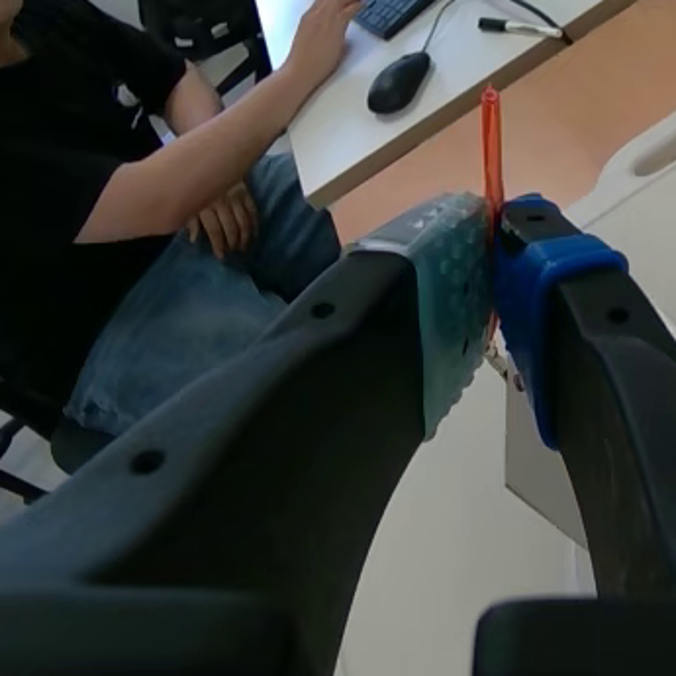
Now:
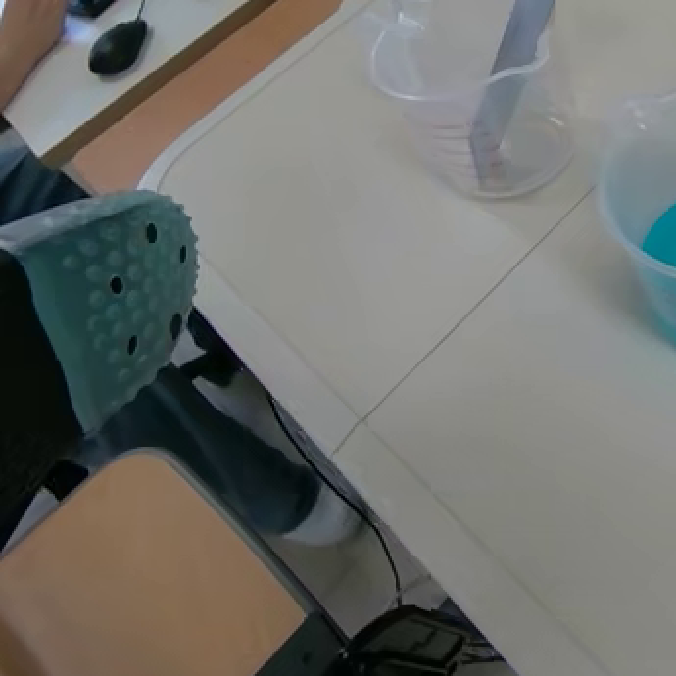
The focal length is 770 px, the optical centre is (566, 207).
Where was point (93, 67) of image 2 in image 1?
[370, 103]
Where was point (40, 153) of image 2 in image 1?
[307, 191]
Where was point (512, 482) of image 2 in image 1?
out of view
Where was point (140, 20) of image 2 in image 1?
[424, 53]
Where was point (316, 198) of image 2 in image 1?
[500, 546]
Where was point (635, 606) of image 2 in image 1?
out of view
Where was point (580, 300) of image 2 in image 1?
out of view
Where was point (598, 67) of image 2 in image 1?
out of view
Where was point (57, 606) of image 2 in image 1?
out of view
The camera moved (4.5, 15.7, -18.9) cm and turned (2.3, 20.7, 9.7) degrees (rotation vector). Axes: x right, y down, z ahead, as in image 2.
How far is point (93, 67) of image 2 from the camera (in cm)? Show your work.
Match in image 1: (370, 103)
Lens distortion: too large to triangulate
Depth ≈ 97.8 cm
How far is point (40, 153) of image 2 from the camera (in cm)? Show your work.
Match in image 1: (307, 191)
Lens distortion: too large to triangulate
Depth ≈ 91.8 cm
